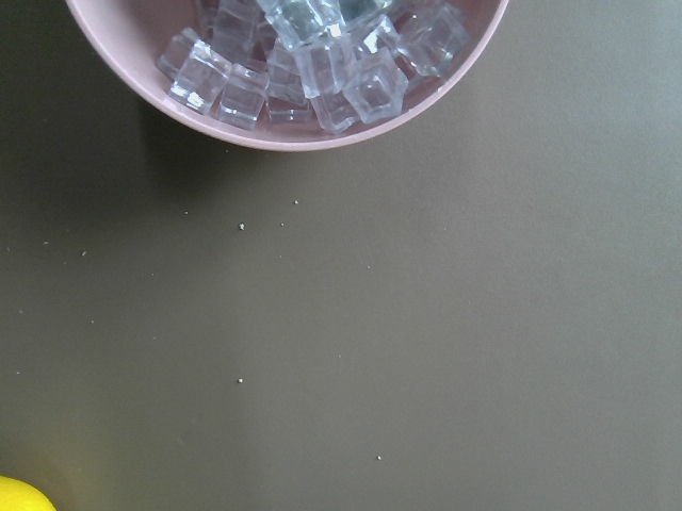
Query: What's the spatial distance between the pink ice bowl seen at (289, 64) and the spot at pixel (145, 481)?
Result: approximately 28.0 centimetres
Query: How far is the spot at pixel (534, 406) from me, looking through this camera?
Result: approximately 33.8 centimetres
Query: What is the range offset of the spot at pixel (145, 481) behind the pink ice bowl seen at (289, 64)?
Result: approximately 8.3 centimetres
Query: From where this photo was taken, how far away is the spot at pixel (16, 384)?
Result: approximately 31.5 centimetres
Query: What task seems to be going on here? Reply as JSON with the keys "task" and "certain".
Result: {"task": "possibly picking up or moving clear cubes, but no action is visible", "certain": false}
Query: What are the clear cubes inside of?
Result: A pink bowl
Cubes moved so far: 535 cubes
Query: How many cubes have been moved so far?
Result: So far, 535 cubes have been moved.
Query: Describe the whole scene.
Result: A pink round container holding clear, ice-like cubes sits at the top of the view on a plain grey-brown surface. Small pale specks are scattered over the surface, and part of a rounded yellow object shows in the bottom left corner.
